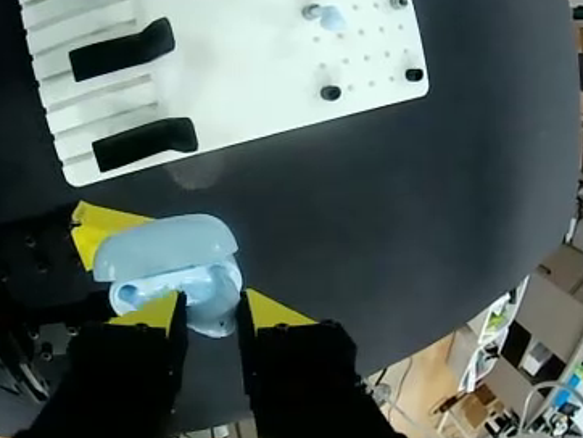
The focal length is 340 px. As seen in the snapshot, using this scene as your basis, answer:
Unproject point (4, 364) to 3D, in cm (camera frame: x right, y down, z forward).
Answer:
(-12.3, 7.4, 10.4)

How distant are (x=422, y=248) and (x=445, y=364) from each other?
1.779 metres

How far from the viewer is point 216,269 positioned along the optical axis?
11.1 centimetres

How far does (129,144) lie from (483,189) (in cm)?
35.1

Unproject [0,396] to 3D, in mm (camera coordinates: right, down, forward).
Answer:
(-327, 239, 257)

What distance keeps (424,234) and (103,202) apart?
292 mm

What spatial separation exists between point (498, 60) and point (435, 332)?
1.090 feet

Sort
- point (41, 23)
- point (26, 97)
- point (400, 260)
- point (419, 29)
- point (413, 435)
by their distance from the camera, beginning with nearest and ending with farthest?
point (41, 23)
point (26, 97)
point (419, 29)
point (400, 260)
point (413, 435)

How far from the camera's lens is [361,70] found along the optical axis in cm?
23.8

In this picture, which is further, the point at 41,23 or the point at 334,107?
the point at 334,107

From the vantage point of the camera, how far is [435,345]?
1579 millimetres

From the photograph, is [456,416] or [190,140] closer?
[190,140]

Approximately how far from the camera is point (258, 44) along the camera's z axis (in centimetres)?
20.8

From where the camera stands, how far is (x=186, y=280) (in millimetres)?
110

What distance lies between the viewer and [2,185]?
18.7 cm

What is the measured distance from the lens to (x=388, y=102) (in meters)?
0.255

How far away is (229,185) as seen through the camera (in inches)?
9.67

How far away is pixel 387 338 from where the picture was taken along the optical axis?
37.6cm

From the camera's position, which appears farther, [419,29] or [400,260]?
[400,260]

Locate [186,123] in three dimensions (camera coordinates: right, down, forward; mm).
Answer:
(-59, -54, 179)

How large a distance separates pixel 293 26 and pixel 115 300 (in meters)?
0.204

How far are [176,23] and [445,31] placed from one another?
0.763 feet

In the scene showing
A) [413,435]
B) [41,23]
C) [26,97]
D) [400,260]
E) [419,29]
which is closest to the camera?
[41,23]
